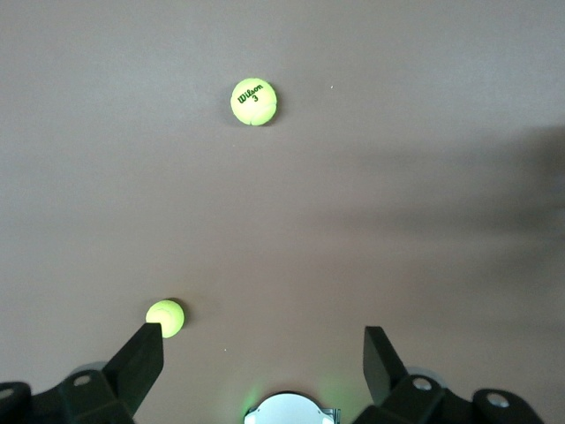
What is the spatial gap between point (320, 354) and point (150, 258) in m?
0.377

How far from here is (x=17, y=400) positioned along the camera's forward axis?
3.86 inches

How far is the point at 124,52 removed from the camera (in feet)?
1.760

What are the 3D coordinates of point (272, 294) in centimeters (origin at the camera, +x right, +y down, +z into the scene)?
(-2.4, 14.8, 64.3)

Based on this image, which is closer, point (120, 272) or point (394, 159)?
point (394, 159)

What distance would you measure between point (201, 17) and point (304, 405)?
0.726 m

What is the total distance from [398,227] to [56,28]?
2.107ft

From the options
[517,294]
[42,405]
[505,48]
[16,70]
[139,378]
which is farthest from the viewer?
[517,294]

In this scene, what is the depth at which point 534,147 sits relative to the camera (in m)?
0.551

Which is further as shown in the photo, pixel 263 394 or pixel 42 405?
pixel 263 394

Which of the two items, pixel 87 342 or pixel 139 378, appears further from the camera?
pixel 87 342

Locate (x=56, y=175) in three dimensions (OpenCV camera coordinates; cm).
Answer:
(-40.3, -7.1, 59.6)

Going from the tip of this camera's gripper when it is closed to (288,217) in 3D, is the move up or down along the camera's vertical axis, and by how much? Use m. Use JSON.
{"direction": "up", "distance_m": 0.059}

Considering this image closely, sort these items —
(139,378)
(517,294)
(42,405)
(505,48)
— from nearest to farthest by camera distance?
(42,405) → (139,378) → (505,48) → (517,294)

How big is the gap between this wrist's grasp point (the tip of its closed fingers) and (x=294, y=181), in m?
0.436

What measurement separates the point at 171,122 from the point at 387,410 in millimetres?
558

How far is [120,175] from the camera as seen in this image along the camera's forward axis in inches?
23.30

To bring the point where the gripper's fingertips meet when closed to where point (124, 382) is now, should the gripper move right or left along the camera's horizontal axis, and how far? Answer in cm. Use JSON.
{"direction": "left", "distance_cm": 4.6}

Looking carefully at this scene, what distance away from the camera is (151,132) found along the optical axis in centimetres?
56.9

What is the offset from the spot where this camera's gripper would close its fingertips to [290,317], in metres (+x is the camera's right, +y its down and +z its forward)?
(0.019, 0.133, 0.491)

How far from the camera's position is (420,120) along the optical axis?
546 mm

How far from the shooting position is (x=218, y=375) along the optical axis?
70.0 centimetres

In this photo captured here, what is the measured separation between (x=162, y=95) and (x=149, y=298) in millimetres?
373

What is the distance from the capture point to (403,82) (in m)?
0.532

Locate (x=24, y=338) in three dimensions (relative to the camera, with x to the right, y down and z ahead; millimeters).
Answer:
(-534, 251, 694)

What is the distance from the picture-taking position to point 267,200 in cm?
59.4

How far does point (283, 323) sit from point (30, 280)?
0.498 m
